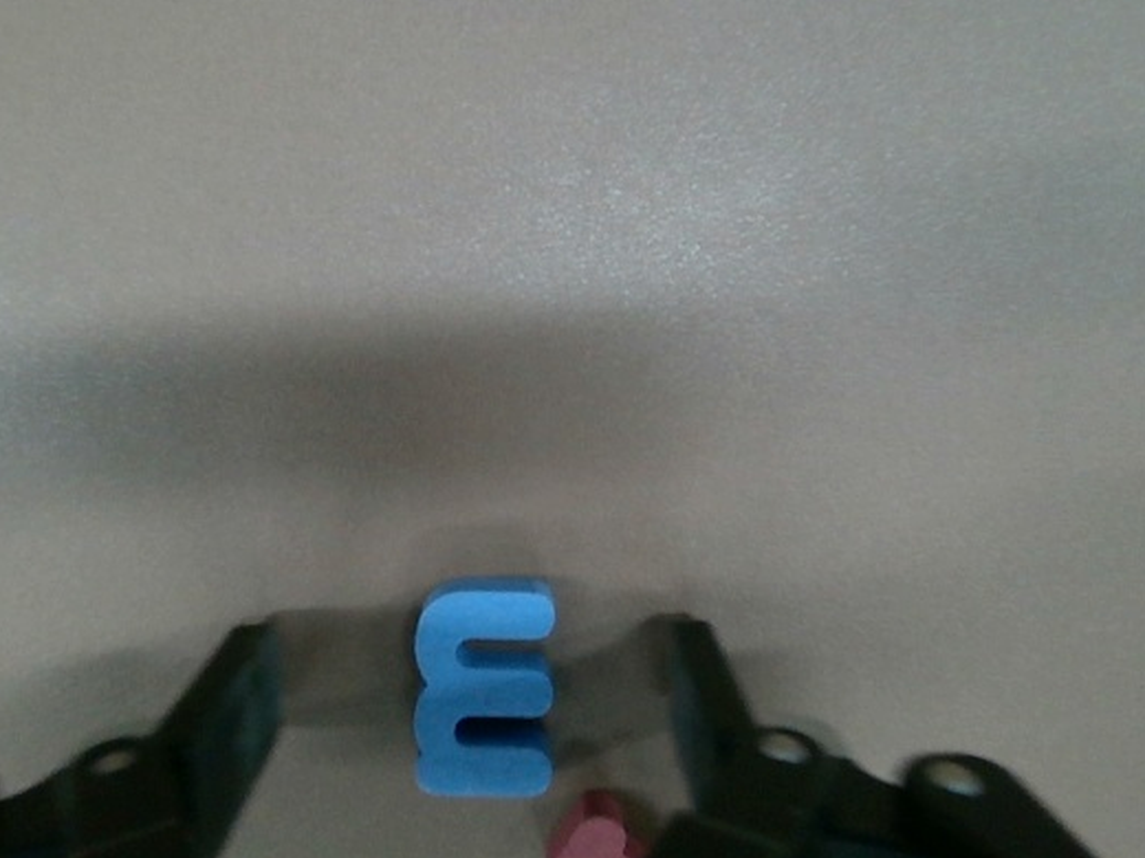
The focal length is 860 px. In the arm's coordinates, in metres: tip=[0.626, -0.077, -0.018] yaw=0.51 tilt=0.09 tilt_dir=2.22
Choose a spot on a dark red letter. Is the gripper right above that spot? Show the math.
Dark red letter: pixel (595, 832)
Where the gripper would land: (473, 649)
Gap right in the image ≈ 0.022 m
Gap up in the image ≈ -0.025 m
Image right, in the arm's axes = (cos(yaw), sin(yaw)) = (cos(0.51), sin(0.51)) = (0.873, 0.488)
Image up, in the arm's axes = (-sin(yaw), cos(yaw)) = (-0.488, 0.873)
Move = gap right × image right + gap up × image up = 0.022 × (0.873, 0.488) + (-0.025) × (-0.488, 0.873) = (0.031, -0.011) m
Goal = tip + move = (0.626, -0.077) + (0.031, -0.011) = (0.657, -0.088) m
Distance to move = √(0.031² + (-0.011)²) = 0.033 m
Lined up (within 0.02 m)? 0.033 ≥ 0.02, so no
